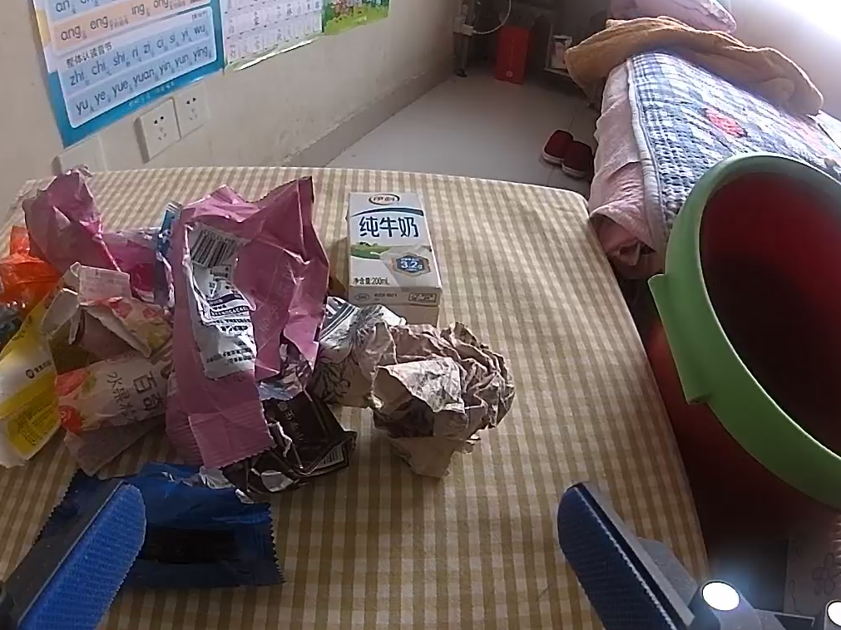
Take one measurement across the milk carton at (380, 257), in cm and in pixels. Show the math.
Physical size ≈ 5.2 cm
Opposite edges: (347, 258), (435, 257)
Size in the image = sqrt((435 - 347)^2 + (258 - 257)^2) = 88 px
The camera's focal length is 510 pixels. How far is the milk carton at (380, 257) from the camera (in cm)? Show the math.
Depth = focal length * physical size / size in the image = 510 * 5.2 / 88 = 30.1 cm
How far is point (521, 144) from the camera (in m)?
1.55
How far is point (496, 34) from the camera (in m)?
1.96
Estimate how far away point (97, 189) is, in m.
0.44
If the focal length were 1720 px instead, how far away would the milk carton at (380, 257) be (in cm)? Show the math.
Depth = focal length * physical size / size in the image = 1720 * 5.2 / 88 = 101.6 cm
